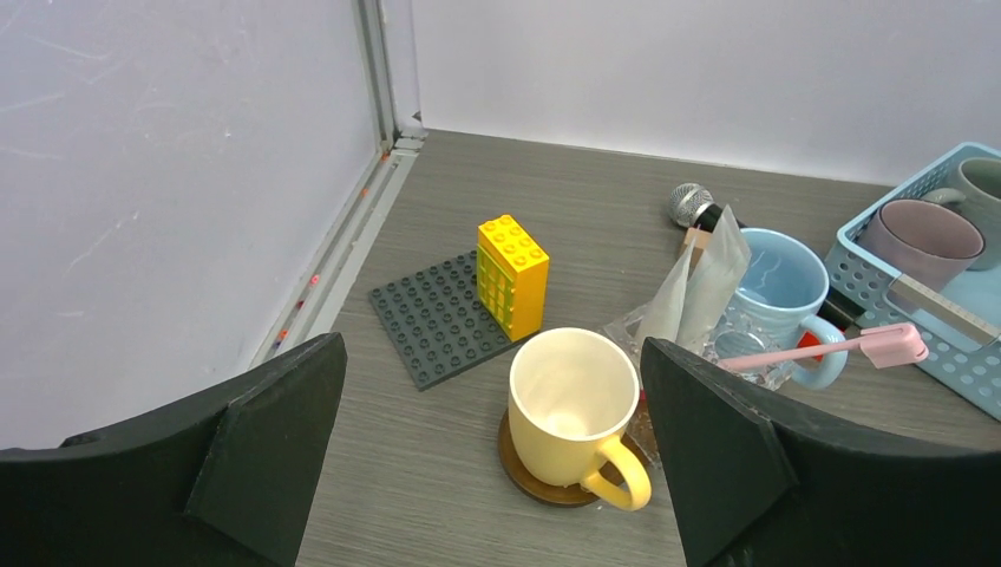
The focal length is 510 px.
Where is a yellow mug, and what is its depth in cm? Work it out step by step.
Pixel: (573, 401)
Endpoints: (565, 327), (583, 491)
Size in the image = √((583 − 565)² + (491 − 327)²) = 165 px
Physical size ≈ 11.8 cm
Distance from the camera = focal length × physical size / size in the image = 510 × 11.8 / 165 = 36.5 cm
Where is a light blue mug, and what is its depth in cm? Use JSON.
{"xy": [772, 279], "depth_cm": 45.7}
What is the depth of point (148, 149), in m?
0.360
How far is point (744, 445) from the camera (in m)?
0.088
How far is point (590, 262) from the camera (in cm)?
56.5
